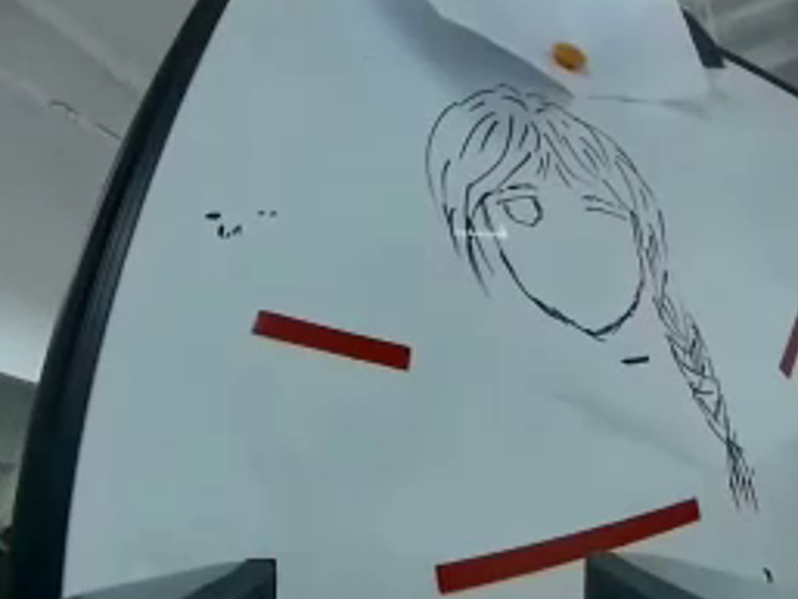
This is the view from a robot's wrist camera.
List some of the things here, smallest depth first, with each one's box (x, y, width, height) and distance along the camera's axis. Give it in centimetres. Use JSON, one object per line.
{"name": "red strip", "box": [435, 500, 267, 96], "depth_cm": 15.7}
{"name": "red strip", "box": [255, 310, 155, 59], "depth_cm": 18.6}

